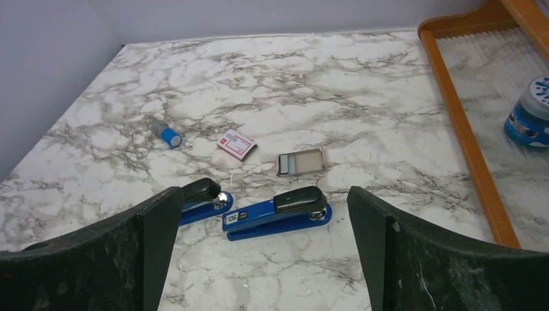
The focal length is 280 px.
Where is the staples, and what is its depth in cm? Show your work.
Position in the image: (301, 162)
Opposite edges: (278, 165), (323, 159)
Size in the image = sqrt((323 - 278)^2 + (165 - 159)^2) = 45 px
Actual size: about 7.3 cm
Depth = focal length * actual size / size in the image = 280 * 7.3 / 45 = 45.4 cm
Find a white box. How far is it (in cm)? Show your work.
Position in the image: (235, 144)
Opposite edges: (230, 154), (242, 135)
Size in the image = sqrt((242 - 230)^2 + (154 - 135)^2) = 22 px
Actual size: about 4.1 cm
Depth = focal length * actual size / size in the image = 280 * 4.1 / 22 = 52.2 cm
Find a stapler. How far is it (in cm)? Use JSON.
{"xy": [278, 210], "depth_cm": 35.7}
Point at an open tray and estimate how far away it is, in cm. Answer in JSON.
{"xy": [281, 164], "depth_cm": 45.0}
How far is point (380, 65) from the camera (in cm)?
54.4
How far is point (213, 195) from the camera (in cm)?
39.9
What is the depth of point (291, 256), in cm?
37.3
